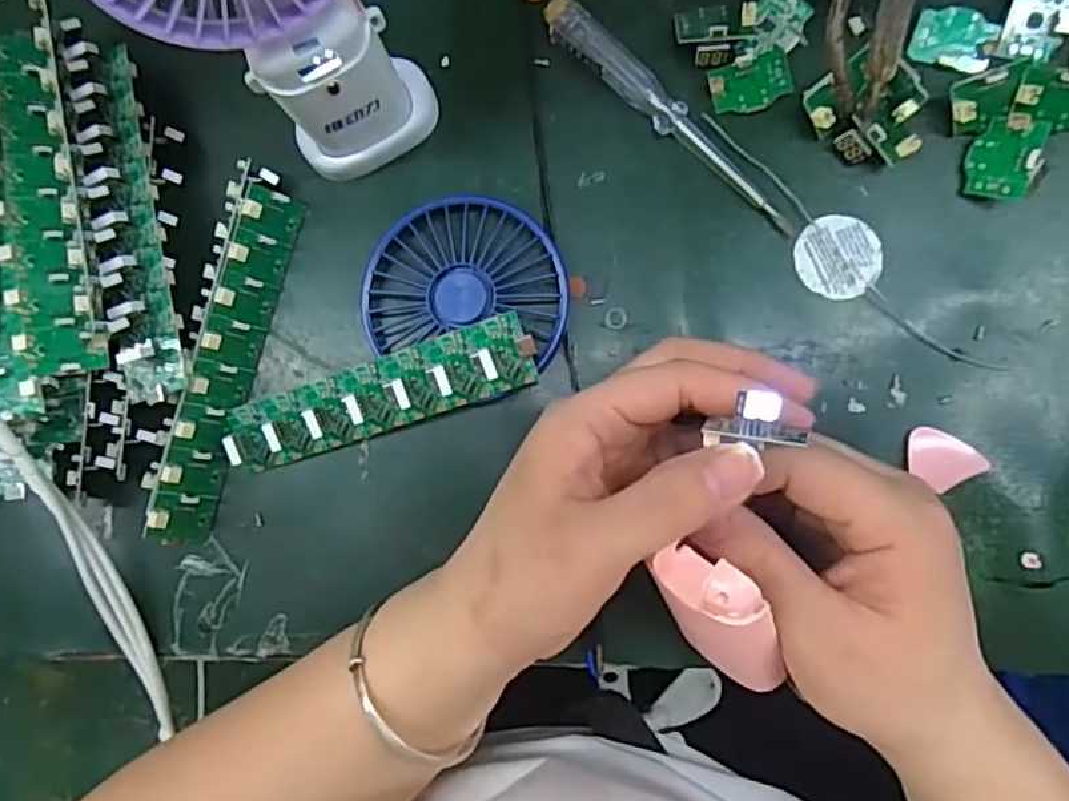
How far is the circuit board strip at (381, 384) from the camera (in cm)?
32.7
